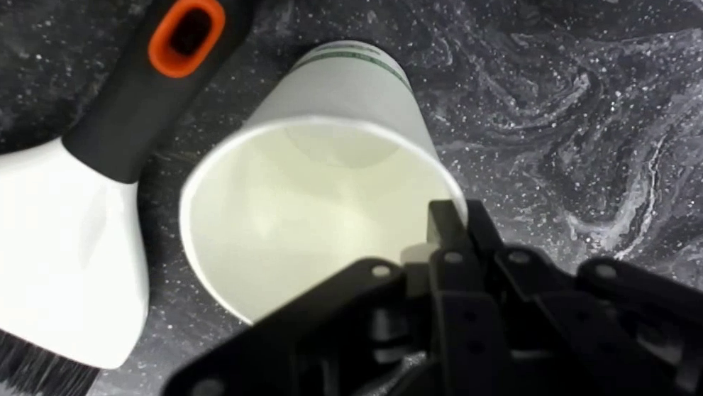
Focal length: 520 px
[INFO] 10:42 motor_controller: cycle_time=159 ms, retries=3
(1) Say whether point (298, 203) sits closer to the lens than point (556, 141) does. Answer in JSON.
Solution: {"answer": true}
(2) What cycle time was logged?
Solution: 159 ms
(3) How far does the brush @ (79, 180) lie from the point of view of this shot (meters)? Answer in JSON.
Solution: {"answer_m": 0.234}
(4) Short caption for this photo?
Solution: Gripper at a paper cup beside a brush
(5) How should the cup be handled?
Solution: Grip its rim or side gently so the thin wall doesn't crush.
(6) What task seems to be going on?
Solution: Grasping a paper cup
